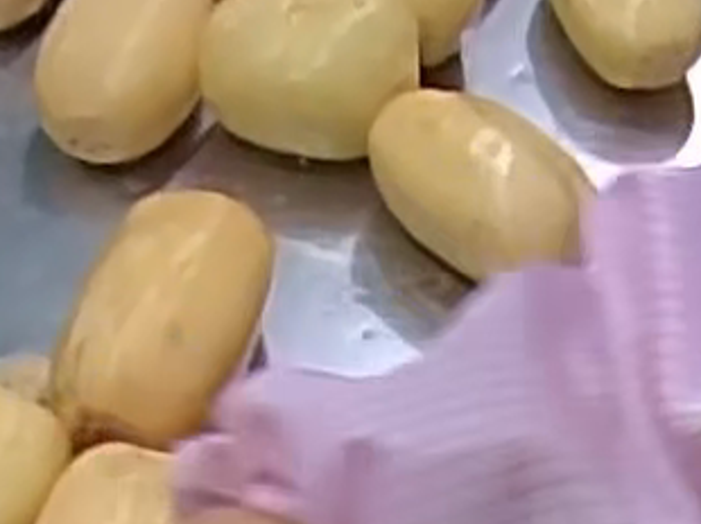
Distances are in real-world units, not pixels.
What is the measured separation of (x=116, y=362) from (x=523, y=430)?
292 mm

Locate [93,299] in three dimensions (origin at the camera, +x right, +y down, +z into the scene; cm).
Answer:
(-9.6, 1.4, 62.9)

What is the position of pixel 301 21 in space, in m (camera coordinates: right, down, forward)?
(-0.021, -0.106, 0.749)

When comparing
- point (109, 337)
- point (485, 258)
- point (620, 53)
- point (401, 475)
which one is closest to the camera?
point (401, 475)

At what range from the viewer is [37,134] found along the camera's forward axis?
2.596ft

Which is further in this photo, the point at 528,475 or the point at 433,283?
the point at 433,283

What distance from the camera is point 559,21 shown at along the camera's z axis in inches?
31.94

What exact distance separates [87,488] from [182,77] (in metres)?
0.227

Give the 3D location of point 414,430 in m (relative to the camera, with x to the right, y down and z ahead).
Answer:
(0.014, 0.036, 0.353)

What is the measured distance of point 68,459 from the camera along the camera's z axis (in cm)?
62.3

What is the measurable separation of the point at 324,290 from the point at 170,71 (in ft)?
0.402

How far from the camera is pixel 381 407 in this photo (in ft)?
1.204

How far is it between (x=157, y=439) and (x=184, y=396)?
21 millimetres

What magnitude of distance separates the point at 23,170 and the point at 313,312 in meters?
0.162

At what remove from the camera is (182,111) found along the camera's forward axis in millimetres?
772

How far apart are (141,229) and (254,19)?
0.482 feet

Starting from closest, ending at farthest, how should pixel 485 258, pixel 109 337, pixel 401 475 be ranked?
1. pixel 401 475
2. pixel 109 337
3. pixel 485 258

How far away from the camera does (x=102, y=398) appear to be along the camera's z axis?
0.626m

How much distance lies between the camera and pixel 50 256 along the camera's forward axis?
0.748 meters

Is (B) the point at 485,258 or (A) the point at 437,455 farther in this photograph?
(B) the point at 485,258

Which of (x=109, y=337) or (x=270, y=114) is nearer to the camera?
(x=109, y=337)

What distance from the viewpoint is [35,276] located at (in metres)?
0.738

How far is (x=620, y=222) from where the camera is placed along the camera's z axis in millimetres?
413
